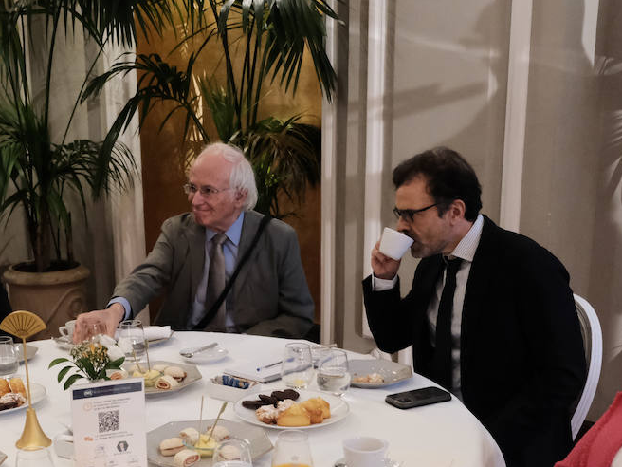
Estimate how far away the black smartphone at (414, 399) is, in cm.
227.1
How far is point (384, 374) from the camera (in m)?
2.461
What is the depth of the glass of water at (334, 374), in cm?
228.9
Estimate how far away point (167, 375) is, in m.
2.446
